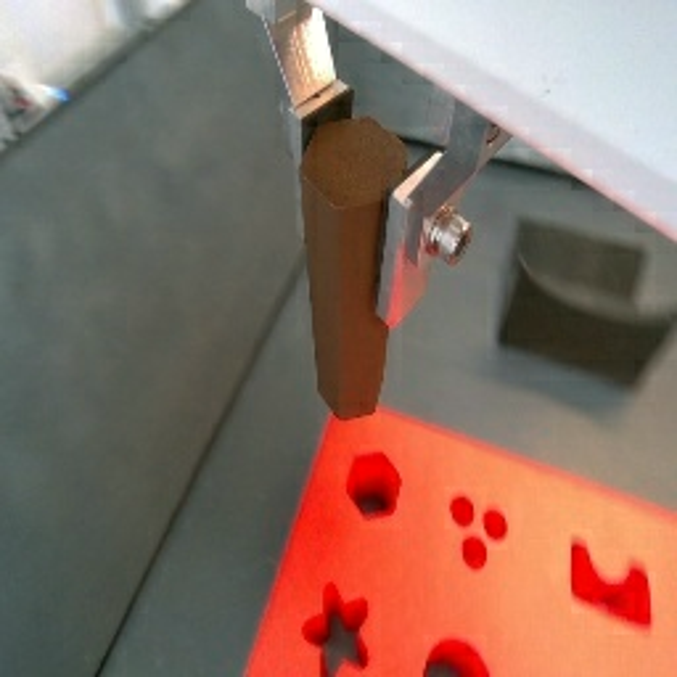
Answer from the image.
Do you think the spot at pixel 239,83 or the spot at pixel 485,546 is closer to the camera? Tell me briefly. The spot at pixel 485,546 is nearer the lens.
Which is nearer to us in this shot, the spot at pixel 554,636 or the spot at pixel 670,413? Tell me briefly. The spot at pixel 554,636 is nearer.
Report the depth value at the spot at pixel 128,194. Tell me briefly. Approximately 0.330 metres.
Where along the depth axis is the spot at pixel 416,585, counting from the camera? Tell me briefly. I'd estimate 0.240 metres.
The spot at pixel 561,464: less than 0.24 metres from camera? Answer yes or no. no
